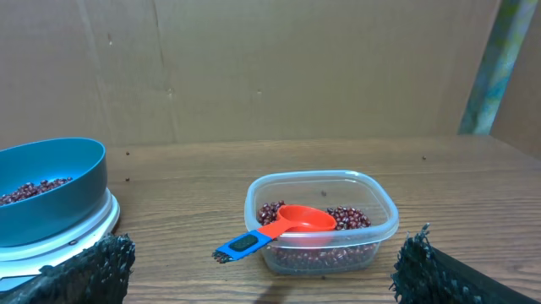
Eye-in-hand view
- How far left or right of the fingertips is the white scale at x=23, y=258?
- Left by 263 mm
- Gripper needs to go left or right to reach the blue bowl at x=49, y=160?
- Left
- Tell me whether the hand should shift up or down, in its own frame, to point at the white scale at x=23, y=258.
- Down
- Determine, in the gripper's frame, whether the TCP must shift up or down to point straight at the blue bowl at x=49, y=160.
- Down
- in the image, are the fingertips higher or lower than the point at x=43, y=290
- Higher
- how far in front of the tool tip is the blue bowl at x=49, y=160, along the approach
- 274 mm
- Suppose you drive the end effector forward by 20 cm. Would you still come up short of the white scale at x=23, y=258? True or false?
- False
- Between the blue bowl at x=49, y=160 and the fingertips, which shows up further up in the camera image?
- The blue bowl at x=49, y=160
